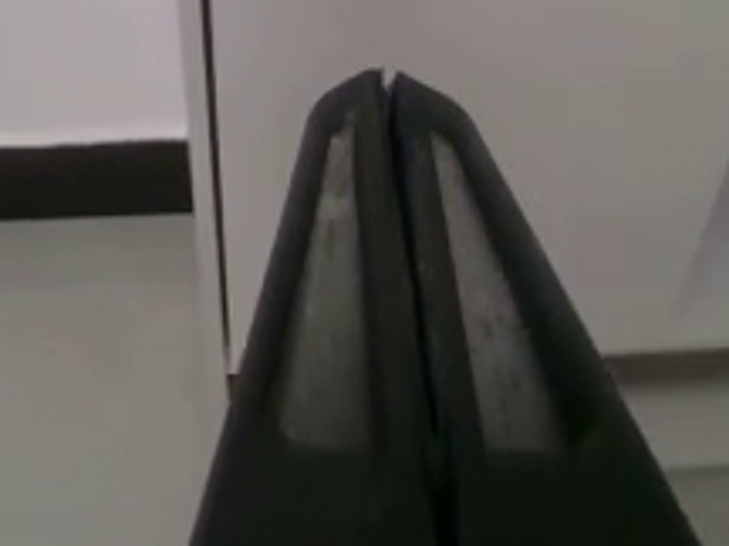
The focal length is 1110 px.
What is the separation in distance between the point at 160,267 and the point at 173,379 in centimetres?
10.2

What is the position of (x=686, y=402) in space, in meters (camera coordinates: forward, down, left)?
(0.796, 0.087, -0.221)

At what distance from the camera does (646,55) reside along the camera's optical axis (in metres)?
0.499

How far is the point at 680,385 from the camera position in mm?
808

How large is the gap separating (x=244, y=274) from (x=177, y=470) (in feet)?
0.829

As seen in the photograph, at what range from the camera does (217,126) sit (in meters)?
0.481

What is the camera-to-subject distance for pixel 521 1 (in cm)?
46.5

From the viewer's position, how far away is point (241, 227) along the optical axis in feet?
1.751

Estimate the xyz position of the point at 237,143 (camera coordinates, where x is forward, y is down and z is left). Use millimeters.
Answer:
(493, -59, 57)

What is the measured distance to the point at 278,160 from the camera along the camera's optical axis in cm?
50.3

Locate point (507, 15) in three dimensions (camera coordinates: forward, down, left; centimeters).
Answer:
(47.0, -11.1, -6.0)

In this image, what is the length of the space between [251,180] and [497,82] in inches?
4.75

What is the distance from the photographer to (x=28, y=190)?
863mm

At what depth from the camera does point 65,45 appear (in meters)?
0.785

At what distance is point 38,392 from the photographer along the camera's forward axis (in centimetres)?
79.5

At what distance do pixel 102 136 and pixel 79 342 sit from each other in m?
0.159
